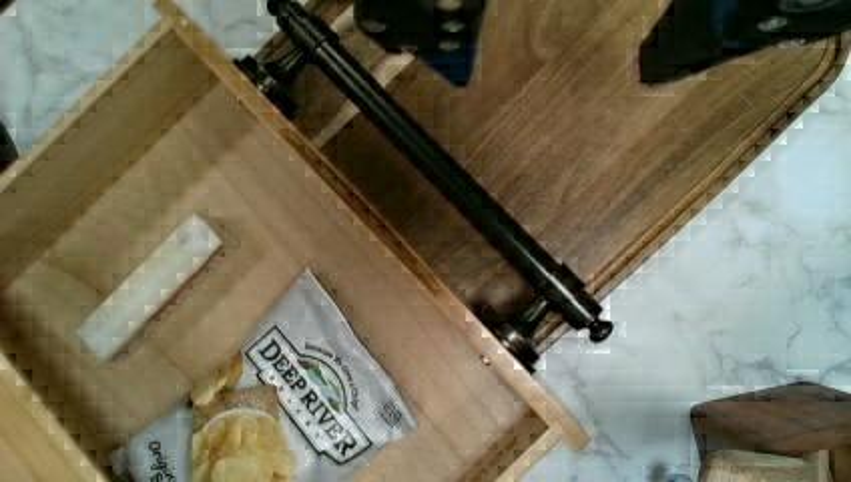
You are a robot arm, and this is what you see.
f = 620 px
The small pale block is roughly 3.0 cm across.
The distance of the small pale block @ (151, 288) from the black bar handle @ (442, 175) is about 21.3 cm.
Physically, the small pale block is about 11.5 cm in length.
The z-distance from the camera to the black bar handle is 38.4 cm.
